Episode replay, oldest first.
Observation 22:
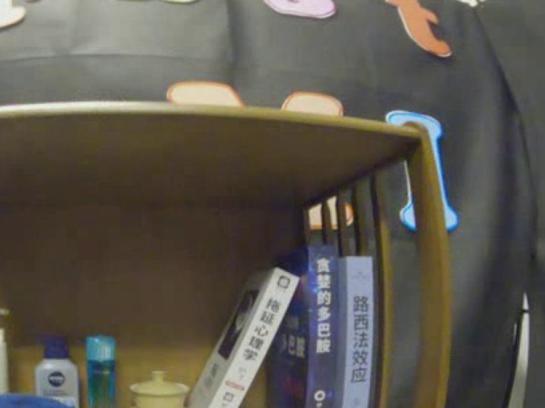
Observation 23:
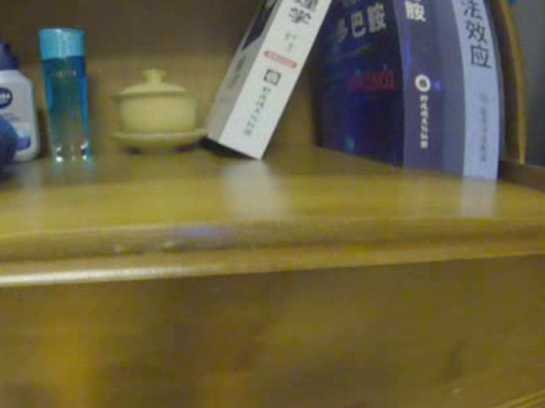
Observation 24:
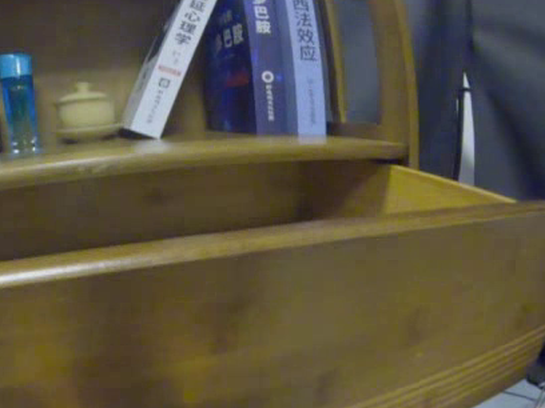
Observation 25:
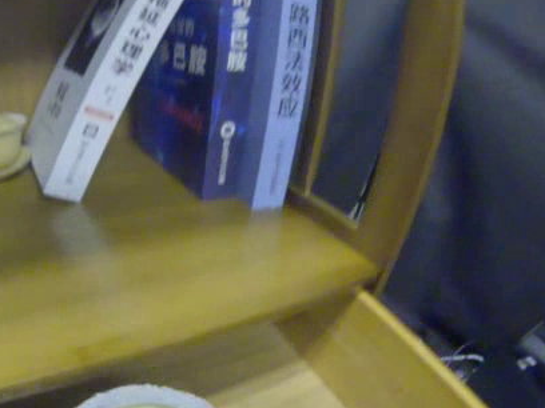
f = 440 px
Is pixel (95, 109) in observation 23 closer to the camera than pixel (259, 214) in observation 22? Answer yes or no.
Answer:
Yes
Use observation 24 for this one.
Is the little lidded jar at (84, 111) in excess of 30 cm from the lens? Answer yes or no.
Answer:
Yes
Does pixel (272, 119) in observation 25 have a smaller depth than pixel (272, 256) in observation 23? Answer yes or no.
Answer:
No
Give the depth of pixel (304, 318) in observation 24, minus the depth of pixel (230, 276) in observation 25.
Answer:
-14.3 cm
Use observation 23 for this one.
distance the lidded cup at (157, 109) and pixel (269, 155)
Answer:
9.9 cm
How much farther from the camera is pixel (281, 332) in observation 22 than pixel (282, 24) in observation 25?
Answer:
27.5 cm
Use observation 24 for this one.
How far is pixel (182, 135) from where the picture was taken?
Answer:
49.7 cm
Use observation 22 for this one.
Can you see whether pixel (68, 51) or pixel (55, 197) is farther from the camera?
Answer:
Pixel (68, 51)
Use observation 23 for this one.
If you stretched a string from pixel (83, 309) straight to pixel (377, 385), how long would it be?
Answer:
10.4 cm
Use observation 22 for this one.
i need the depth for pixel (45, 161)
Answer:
44.6 cm
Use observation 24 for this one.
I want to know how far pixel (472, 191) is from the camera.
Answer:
27.9 cm
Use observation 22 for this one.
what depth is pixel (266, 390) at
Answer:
60.9 cm
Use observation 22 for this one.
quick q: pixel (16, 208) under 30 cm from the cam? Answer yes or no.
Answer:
No
